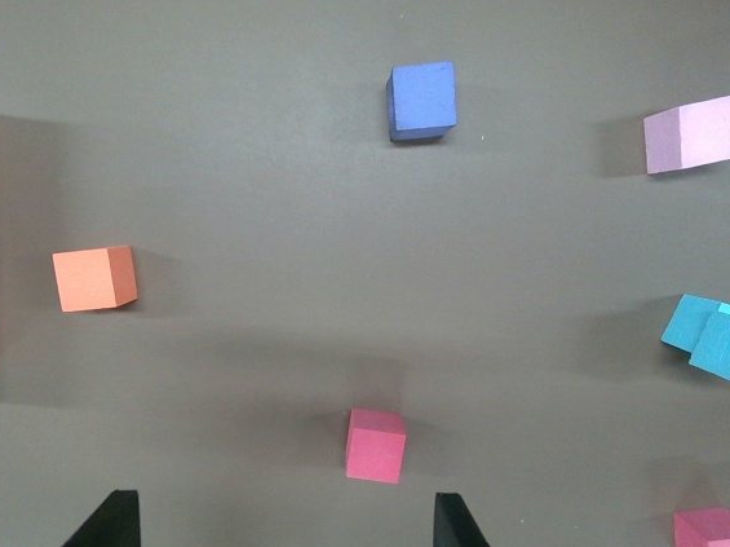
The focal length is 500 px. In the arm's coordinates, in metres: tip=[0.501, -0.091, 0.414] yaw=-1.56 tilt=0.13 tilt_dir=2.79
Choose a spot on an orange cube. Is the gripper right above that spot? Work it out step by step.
Orange cube: pixel (97, 277)
Going straight down, the gripper lands at: (328, 291)
Error right in the picture ≈ -0.239 m
Error up in the picture ≈ 0.029 m
Picture right, in the arm's axes = (cos(yaw), sin(yaw)) = (cos(-1.56), sin(-1.56)) = (0.011, -1.000)
Picture up, in the arm's axes = (-sin(yaw), cos(yaw)) = (1.000, 0.011)
Move = error right × picture right + error up × picture up = -0.239 × (0.011, -1.000) + 0.029 × (1.000, 0.011) = (0.026, 0.239) m
Goal = tip + move = (0.501, -0.091) + (0.026, 0.239) = (0.527, 0.148) m
Distance to move = √(0.026² + 0.239²) = 0.240 m
Lined up (within 0.02 m)? 0.240 ≥ 0.02, so no
